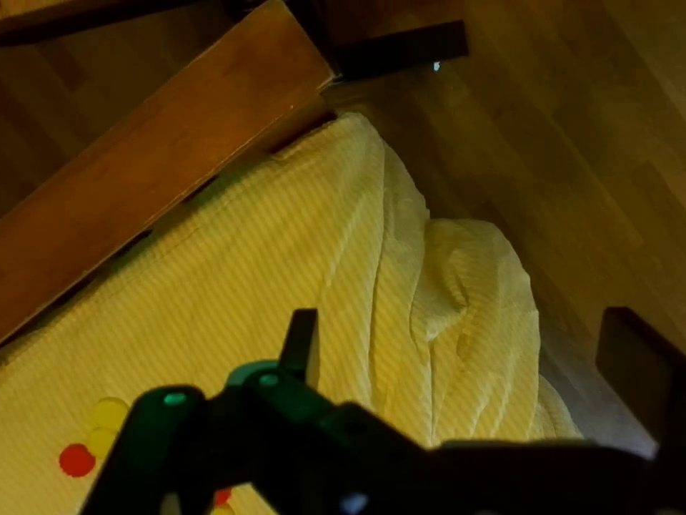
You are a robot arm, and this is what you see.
- Let me check the distance from the wooden bed rail located at 119,164 to the surface at 40,140. [m] Leave out the unit.
= 1.19
- Which of the wooden bed rail located at 119,164 and the surface at 634,169 is the camera farther from?
= surface at 634,169
- I wonder if the surface at 40,140 is further away from the camera than the surface at 667,65.
= Yes
